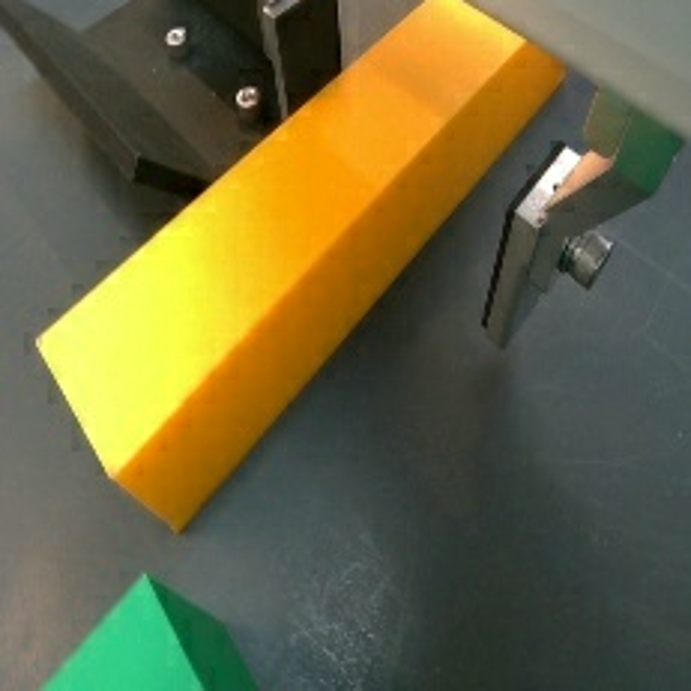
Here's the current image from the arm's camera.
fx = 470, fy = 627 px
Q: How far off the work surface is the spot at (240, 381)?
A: 1.1 inches
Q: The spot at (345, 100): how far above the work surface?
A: 1.5 inches
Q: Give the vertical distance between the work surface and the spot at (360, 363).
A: 0.0 inches
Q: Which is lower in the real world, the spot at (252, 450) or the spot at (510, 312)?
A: the spot at (252, 450)
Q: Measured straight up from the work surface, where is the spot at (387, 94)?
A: 1.4 inches
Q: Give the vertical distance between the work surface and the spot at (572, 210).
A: 2.4 inches
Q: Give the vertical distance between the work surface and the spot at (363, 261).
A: 0.9 inches
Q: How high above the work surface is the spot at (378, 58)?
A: 1.4 inches
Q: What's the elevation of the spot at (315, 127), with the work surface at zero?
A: 1.5 inches
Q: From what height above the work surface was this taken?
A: 5.1 inches
